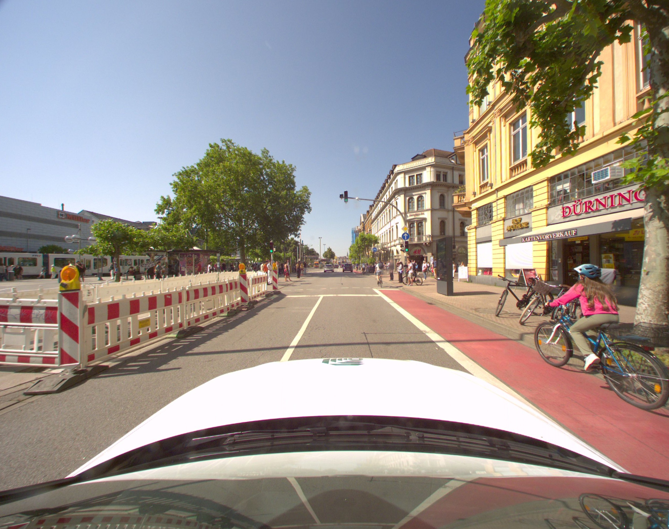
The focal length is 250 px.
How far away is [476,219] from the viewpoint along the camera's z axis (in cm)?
1713

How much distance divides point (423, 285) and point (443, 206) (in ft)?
83.8

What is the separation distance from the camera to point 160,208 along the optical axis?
30.9 m

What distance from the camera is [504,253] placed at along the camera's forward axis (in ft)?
46.1

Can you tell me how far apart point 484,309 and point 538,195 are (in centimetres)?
776

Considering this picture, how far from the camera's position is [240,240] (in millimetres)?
33020

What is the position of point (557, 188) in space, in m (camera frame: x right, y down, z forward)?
(9.70, -3.28, 11.13)

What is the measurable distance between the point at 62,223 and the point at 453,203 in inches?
3382

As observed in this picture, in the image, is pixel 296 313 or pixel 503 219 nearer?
pixel 296 313

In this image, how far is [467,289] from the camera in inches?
502

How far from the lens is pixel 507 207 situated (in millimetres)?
14063

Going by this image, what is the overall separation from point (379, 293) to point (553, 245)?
26.0 feet

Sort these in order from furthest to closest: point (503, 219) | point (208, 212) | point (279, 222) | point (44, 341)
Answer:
1. point (279, 222)
2. point (208, 212)
3. point (503, 219)
4. point (44, 341)

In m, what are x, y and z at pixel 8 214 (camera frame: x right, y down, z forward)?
(-65.38, -9.39, 49.46)

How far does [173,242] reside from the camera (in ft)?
65.1

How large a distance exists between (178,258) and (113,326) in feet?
76.6

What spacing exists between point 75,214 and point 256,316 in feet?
283

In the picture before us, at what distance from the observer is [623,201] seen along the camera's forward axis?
8.21m

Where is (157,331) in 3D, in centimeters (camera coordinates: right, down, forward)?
(-368, 137, 507)

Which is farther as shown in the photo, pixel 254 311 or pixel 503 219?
pixel 503 219

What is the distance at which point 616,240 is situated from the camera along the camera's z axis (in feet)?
34.8

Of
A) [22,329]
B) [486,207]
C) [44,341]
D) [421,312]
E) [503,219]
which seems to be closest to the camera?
[22,329]

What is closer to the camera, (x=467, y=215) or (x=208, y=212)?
(x=467, y=215)
